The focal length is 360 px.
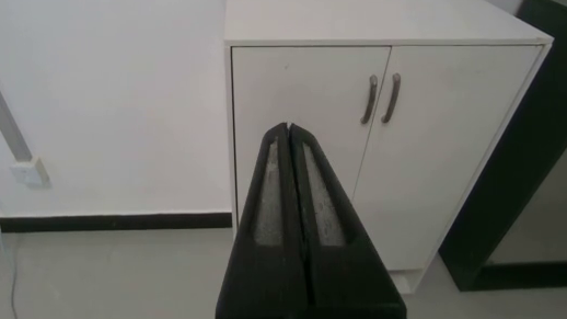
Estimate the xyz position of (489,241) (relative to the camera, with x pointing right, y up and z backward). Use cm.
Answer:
(48.3, -19.3, -87.8)

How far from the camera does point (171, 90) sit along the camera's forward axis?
0.797 meters

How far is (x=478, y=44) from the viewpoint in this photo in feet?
1.731

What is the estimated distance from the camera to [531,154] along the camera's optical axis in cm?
74.8

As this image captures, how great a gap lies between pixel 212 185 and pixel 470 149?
25.33 inches

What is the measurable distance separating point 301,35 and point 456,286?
2.877 ft

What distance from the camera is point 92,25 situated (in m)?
0.687

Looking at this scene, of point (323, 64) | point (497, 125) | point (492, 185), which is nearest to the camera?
point (323, 64)

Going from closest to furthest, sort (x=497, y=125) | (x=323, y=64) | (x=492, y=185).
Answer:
(x=323, y=64)
(x=497, y=125)
(x=492, y=185)

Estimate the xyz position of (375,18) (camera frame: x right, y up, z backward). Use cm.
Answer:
(14.2, 21.8, -55.9)

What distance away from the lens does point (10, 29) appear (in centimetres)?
67.3

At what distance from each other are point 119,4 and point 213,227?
67.8 centimetres

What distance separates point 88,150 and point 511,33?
0.913 metres

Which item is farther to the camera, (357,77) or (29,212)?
(29,212)

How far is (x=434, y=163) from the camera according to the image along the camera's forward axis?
0.673 metres

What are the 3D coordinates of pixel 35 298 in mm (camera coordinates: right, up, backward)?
(-666, -374, -923)

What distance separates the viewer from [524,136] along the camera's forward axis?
0.762 m

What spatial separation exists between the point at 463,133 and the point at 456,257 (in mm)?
510

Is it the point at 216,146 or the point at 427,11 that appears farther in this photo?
the point at 216,146

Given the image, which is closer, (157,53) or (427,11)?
(427,11)

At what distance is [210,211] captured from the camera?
107.3cm

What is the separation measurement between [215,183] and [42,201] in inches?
19.65

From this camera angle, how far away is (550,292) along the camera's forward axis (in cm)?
106.4
